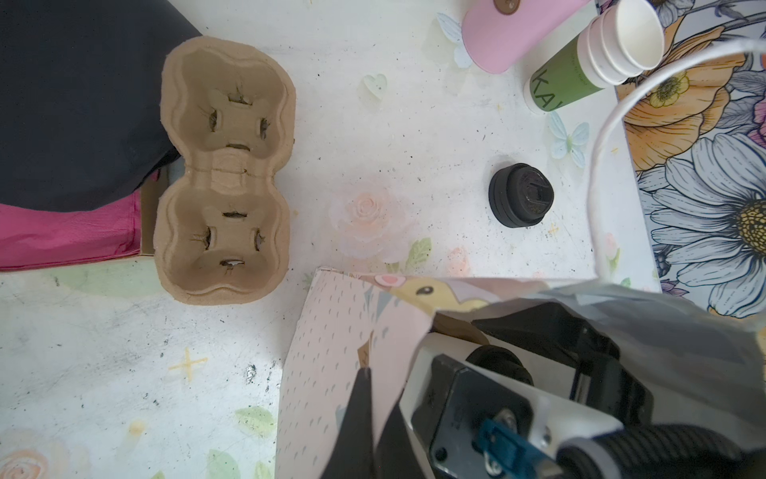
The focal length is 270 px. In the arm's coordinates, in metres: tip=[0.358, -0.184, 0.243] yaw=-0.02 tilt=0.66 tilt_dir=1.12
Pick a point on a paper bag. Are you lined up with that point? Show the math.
Paper bag: at (332, 352)
Spot straight below the gripper: (349, 357)
Gap right in the picture ≈ -0.003 m
Gap up in the picture ≈ -0.005 m
Picture right, in the arm's axes = (cos(yaw), sin(yaw)) = (cos(-0.02), sin(-0.02)) = (1.000, -0.020)
Picture up, in the arm's axes = (-sin(yaw), cos(yaw)) = (0.020, 1.000)
Move = gap right · picture right + gap up · picture up = -0.003 · (1.000, -0.020) + (-0.005) · (0.020, 1.000) = (-0.003, -0.005) m
Goal = tip + move = (0.358, -0.184) + (-0.003, -0.005) = (0.355, -0.189) m
Length of the move = √((-0.003)² + (-0.005)²) = 0.006 m
Lined up (within 0.02 m)? 0.006 < 0.02, so yes
